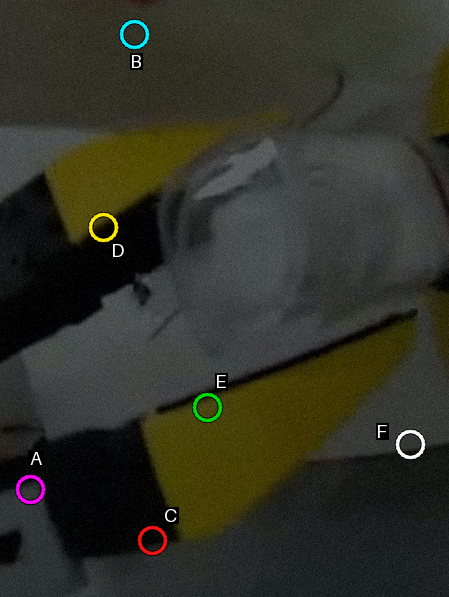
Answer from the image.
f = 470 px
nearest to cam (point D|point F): point D
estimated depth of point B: 84 mm
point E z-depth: 67 mm
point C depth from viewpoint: 66 mm
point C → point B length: 94 mm
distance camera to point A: 71 mm
